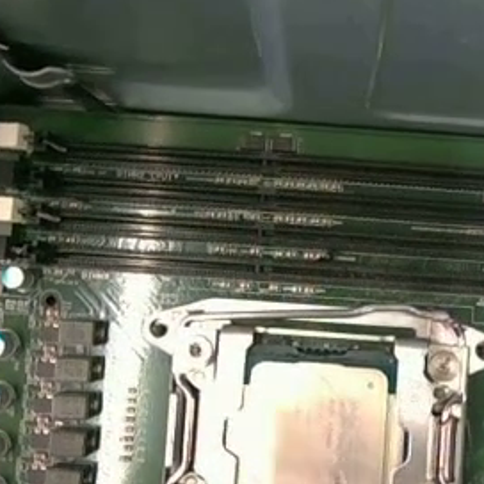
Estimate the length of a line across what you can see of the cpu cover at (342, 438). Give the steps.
True size ~ 8.2 cm
Opposite edges: (169, 429), (464, 446)
Size in pixels = sqrt((464 - 169)**2 + (446 - 429)**2) = 295 px
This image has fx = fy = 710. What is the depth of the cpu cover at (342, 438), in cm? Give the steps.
Depth = focal length * true size / size in pixels = 710 * 8.2 / 295 = 19.7 cm
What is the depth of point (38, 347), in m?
0.201
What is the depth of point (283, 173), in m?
0.205
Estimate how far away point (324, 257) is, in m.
0.204
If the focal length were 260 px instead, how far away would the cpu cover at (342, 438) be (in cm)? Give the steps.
Depth = focal length * true size / size in pixels = 260 * 8.2 / 295 = 7.2 cm
